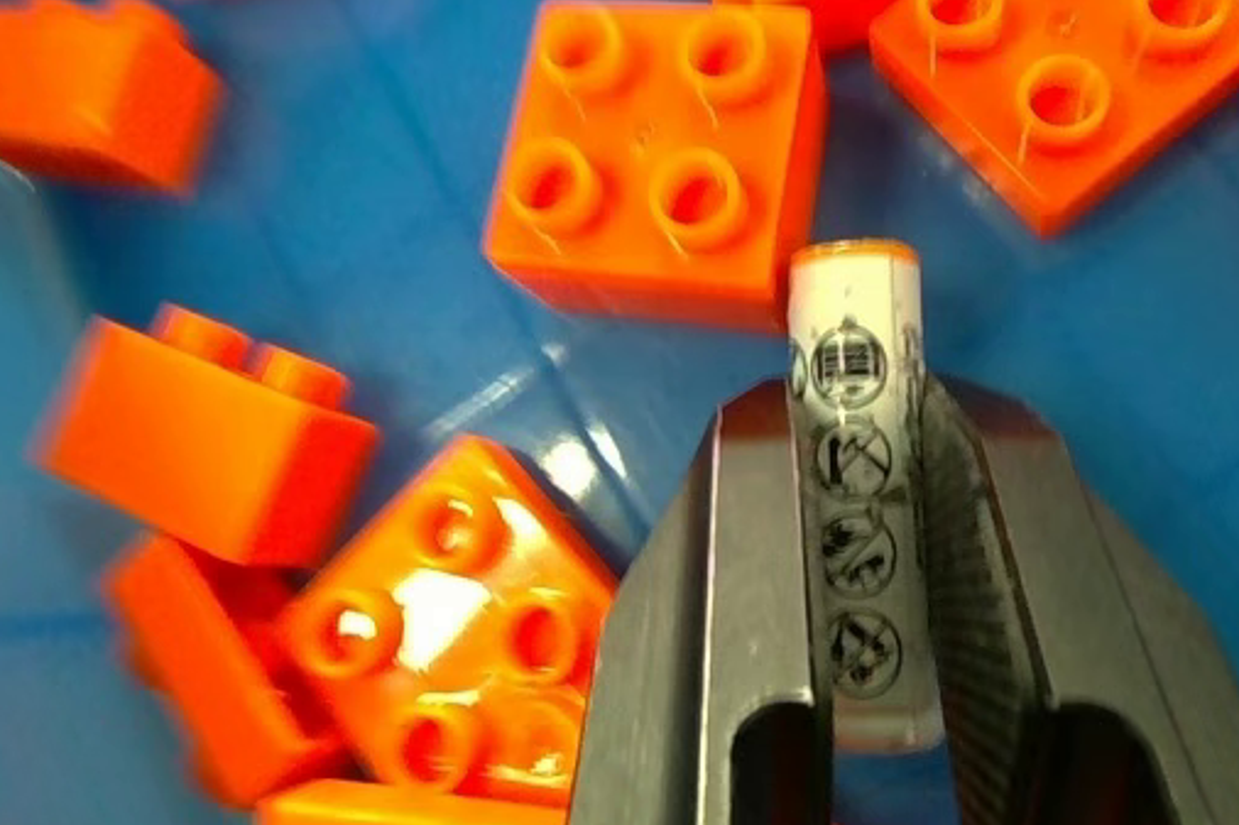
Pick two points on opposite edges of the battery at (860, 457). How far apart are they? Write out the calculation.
Real span ≈ 4.8 cm
Endpoints: (850, 243), (875, 749)
Span in pixels = sqrt((875 - 850)^2 + (749 - 243)^2) = 507 px
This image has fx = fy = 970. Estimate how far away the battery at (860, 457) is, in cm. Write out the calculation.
Distance from the camera = focal length * real span / span in pixels = 970 * 4.8 / 507 = 9.2 cm
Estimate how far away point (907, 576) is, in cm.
9.1
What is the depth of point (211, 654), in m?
0.103
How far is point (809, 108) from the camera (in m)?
0.110
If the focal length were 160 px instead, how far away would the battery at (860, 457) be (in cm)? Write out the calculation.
Distance from the camera = focal length * real span / span in pixels = 160 * 4.8 / 507 = 1.5 cm
